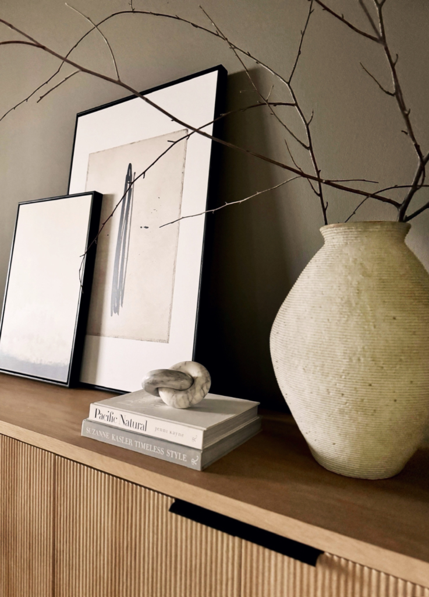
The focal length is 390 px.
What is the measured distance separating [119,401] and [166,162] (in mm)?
641

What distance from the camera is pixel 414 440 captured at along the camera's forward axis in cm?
56

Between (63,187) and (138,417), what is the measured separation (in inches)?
39.0

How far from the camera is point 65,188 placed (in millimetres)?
1345

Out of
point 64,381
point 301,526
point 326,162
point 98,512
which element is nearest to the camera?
point 301,526

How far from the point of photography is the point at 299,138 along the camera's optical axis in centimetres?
93

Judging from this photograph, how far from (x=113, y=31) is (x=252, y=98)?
0.62m

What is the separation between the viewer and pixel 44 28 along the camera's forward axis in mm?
1431

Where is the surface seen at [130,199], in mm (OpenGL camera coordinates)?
(-239, 281, -1096)

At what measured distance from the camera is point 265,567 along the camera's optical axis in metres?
0.50

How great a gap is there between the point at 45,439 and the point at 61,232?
0.69 meters

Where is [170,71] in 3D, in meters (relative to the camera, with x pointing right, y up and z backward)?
(-0.13, 0.66, -1.13)

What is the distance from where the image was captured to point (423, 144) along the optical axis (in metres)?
0.79

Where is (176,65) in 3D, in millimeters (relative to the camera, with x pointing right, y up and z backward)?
(-111, 672, -1119)

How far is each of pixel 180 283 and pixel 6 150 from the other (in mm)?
1073

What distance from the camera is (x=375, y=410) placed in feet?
1.70

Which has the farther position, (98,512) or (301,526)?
(98,512)

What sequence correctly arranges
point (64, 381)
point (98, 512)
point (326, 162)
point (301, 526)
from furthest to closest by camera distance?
point (64, 381)
point (326, 162)
point (98, 512)
point (301, 526)

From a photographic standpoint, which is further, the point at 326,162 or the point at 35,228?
the point at 35,228

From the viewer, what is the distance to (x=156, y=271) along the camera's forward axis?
3.32 feet

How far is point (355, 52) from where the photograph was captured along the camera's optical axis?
856 mm

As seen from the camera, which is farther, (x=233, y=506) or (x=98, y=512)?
(x=98, y=512)

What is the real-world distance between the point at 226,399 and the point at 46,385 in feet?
1.98
